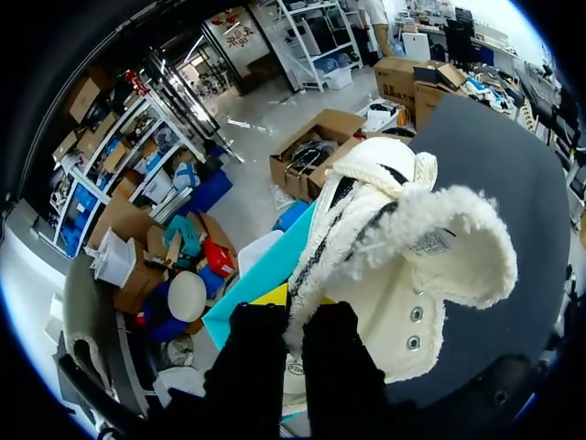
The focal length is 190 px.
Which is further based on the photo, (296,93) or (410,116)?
(296,93)

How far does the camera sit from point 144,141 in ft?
4.95

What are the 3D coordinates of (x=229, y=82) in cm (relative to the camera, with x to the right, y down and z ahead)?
(-166.0, -337.2, 385.9)

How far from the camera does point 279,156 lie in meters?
1.44

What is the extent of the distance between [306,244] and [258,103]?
3732 mm

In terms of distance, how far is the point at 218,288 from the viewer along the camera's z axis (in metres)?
1.26

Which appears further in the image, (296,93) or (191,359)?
(296,93)

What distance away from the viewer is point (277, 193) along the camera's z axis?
167.4 cm

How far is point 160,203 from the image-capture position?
5.623 ft

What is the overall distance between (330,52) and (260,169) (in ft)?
7.04

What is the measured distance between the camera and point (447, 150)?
0.41m

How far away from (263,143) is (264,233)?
4.274ft

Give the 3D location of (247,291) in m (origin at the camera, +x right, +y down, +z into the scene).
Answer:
(-0.081, 0.131, 0.306)

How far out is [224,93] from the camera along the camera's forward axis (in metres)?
4.15

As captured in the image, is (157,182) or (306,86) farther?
(306,86)

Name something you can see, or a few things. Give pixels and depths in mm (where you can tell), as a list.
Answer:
- shoe (403, 267)
- teal shoebox (266, 276): 317 mm

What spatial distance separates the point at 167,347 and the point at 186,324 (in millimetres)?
440

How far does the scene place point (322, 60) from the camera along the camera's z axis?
233.5cm
